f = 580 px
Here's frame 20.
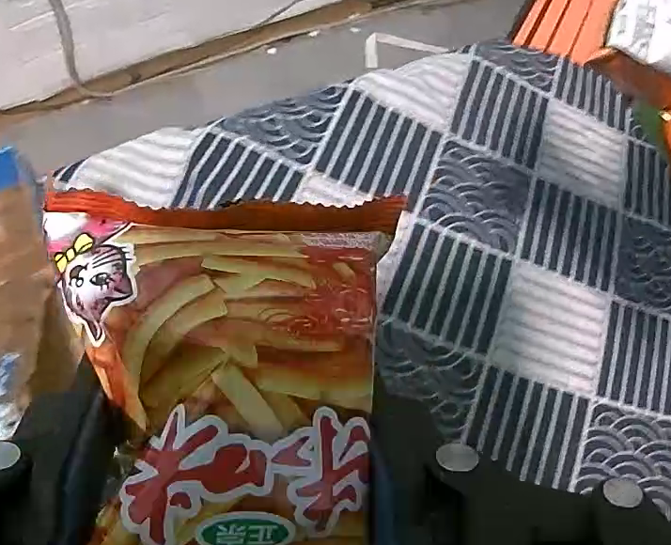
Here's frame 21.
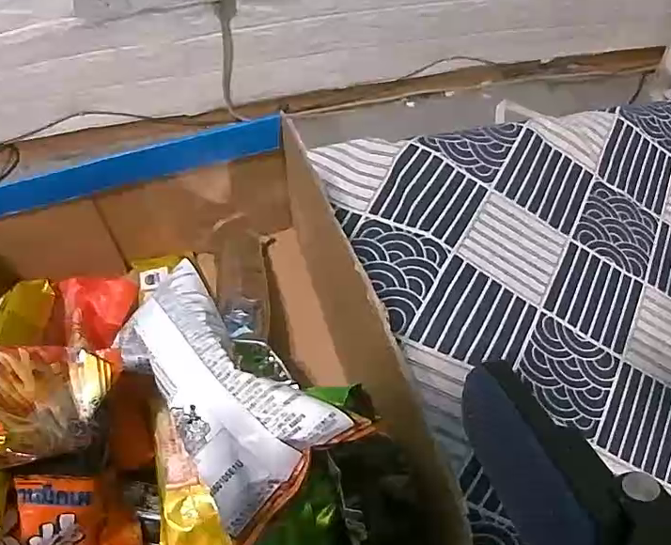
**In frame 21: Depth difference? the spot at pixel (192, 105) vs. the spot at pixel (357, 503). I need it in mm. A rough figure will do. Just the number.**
739

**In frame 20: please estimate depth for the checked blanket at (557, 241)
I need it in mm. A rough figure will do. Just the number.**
376

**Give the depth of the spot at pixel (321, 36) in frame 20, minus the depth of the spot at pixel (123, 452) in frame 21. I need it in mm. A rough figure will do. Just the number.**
657

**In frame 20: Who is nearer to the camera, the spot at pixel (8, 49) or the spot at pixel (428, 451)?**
spot at pixel (428, 451)

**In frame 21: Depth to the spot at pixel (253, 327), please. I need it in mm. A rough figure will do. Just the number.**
324

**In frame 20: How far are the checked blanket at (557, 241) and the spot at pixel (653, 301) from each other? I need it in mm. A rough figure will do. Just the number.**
85

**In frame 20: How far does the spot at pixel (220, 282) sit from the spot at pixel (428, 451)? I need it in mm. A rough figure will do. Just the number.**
42

